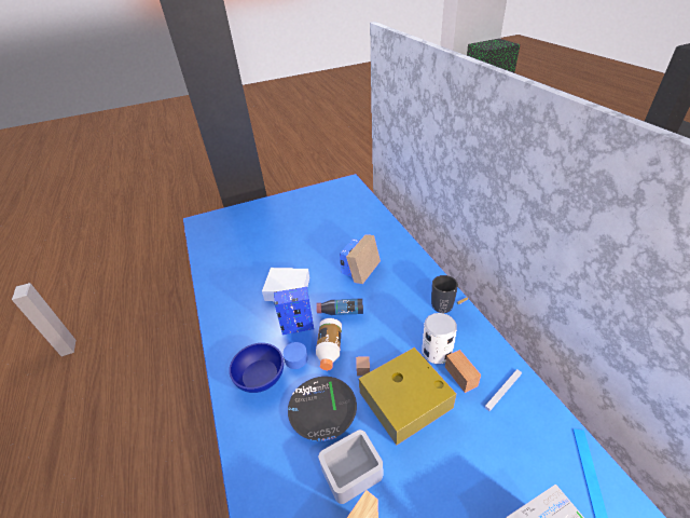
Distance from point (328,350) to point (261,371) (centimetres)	17.8 cm
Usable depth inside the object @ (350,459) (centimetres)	4.5 cm
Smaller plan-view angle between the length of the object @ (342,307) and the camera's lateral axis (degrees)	0 degrees
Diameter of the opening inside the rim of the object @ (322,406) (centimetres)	14.7 cm
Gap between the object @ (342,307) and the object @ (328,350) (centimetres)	5.0 cm
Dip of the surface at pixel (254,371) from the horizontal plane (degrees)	0 degrees
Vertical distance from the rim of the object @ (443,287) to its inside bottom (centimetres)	8.1 cm
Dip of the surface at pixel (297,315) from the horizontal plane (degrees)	90 degrees
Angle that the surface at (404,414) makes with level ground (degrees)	0 degrees
